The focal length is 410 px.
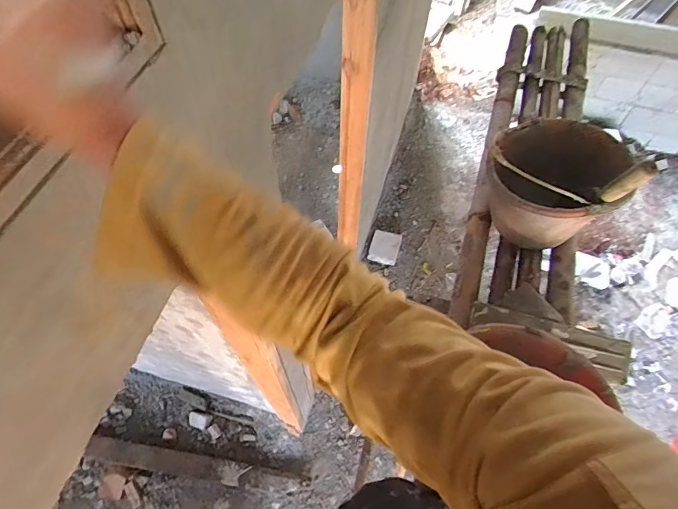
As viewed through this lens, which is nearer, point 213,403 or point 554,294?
point 554,294

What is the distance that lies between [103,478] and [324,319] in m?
2.468

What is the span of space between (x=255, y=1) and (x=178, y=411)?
227.4cm

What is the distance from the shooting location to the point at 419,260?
2.750 metres

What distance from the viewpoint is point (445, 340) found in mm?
274

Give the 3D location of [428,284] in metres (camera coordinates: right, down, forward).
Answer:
(0.589, 0.194, 2.722)

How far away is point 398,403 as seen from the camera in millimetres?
252

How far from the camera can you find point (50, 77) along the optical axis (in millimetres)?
195

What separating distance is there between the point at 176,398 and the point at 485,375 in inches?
95.67

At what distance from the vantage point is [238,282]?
0.911 feet

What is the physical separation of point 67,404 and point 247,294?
0.249m

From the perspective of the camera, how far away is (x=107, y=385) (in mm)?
440

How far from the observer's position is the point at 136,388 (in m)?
2.340

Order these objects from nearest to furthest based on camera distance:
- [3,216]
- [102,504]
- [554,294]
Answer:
1. [3,216]
2. [554,294]
3. [102,504]

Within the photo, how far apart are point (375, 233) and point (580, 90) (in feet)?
5.366

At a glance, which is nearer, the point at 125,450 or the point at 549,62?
the point at 549,62

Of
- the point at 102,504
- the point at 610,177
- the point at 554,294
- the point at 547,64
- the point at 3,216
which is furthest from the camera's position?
the point at 102,504

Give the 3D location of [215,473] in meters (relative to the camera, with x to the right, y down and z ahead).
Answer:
(-0.645, 1.148, 2.171)

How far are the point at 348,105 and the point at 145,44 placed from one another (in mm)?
1231

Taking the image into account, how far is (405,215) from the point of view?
2893mm

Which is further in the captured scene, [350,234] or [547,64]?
[350,234]

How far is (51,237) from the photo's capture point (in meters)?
0.308

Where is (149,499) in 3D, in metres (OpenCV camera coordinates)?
(-0.966, 1.249, 2.115)
